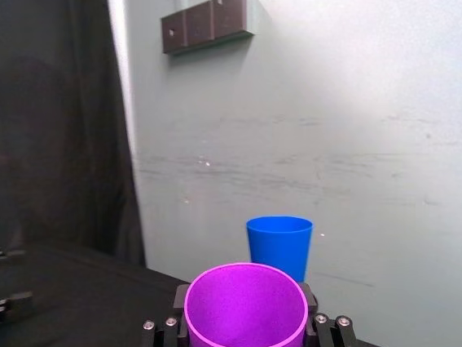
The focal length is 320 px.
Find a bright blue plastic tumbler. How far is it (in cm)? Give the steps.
Position in the image: (279, 238)
Edges: (248, 241), (308, 251)
Size in the image = sqrt((308 - 248)^2 + (251 - 241)^2) = 61 px
Real size: about 5.4 cm
Depth = focal length * real size / size in the image = 320 * 5.4 / 61 = 28.3 cm
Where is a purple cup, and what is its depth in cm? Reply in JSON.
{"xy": [246, 310], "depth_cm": 16.7}
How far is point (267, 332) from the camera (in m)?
0.165
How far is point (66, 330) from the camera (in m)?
0.445
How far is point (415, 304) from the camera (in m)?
0.602
